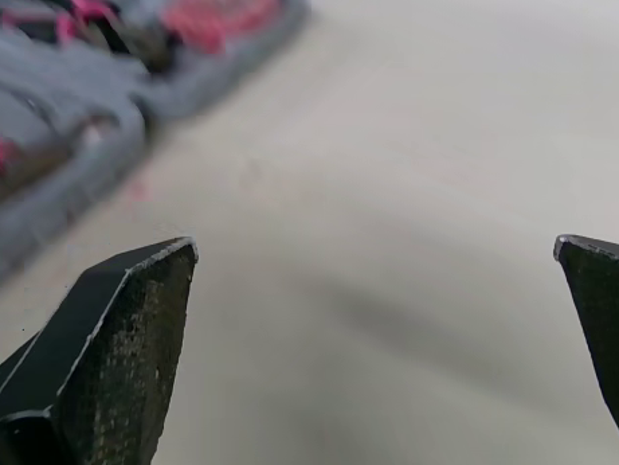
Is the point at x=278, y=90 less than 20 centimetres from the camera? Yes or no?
no

